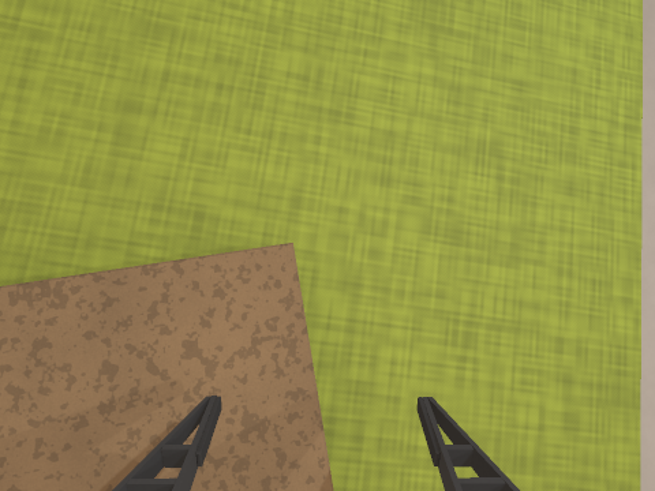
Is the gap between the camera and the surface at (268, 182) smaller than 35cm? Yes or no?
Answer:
Yes.
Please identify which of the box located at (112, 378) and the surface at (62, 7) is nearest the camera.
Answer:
The box located at (112, 378).
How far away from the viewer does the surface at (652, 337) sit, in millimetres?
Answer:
Roughly 921mm.
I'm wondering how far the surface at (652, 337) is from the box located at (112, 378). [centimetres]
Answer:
Roughly 114.1cm.
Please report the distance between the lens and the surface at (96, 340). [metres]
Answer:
Roughly 0.150m.
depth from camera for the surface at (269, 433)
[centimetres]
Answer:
Roughly 15.3cm.
